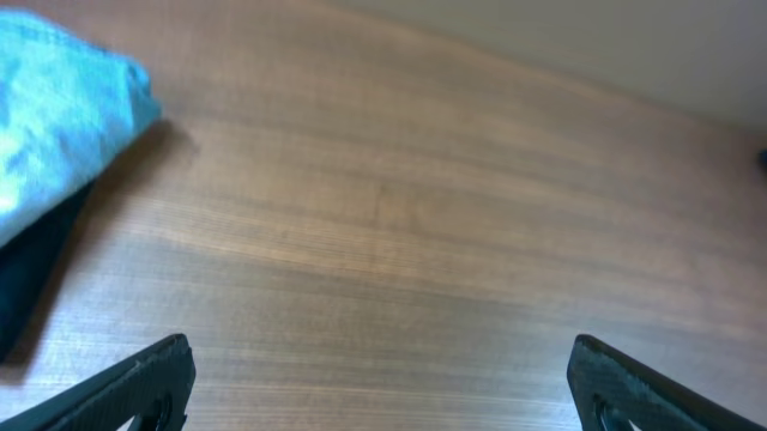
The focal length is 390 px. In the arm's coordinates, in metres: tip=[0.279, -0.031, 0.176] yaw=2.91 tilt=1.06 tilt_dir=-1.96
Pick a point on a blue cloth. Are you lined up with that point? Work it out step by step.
Blue cloth: pixel (78, 105)
Spot straight below the gripper: (300, 426)
Offset right in the image: about -0.171 m
Offset up in the image: about 0.173 m
Image right, in the arm's axes = (cos(yaw), sin(yaw)) = (cos(2.91), sin(2.91)) = (-0.973, 0.230)
Image up, in the arm's axes = (-sin(yaw), cos(yaw)) = (-0.230, -0.973)
Move = offset right * image right + offset up * image up = -0.171 * (-0.973, 0.230) + 0.173 * (-0.230, -0.973) = (0.127, -0.208) m
Goal = tip + move = (0.279, -0.031) + (0.127, -0.208) = (0.406, -0.239) m
Length of the move = sqrt(0.127^2 + (-0.208)^2) = 0.244 m
Lined up (within 0.02 m)? 0.244 >= 0.02, so no
